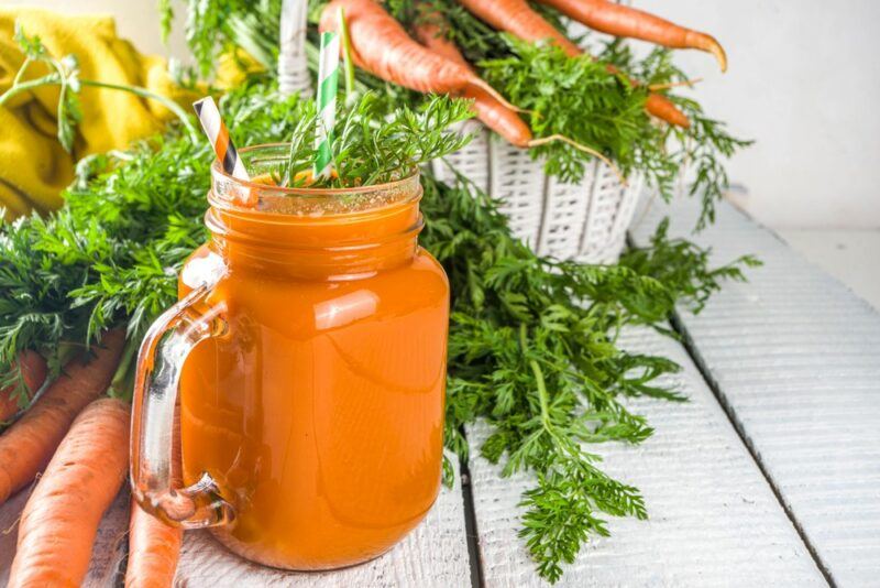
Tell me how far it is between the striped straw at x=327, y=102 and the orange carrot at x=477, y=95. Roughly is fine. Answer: 219 mm
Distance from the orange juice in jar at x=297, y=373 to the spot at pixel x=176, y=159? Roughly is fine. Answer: 210 mm
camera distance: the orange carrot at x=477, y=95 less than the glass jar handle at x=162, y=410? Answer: no
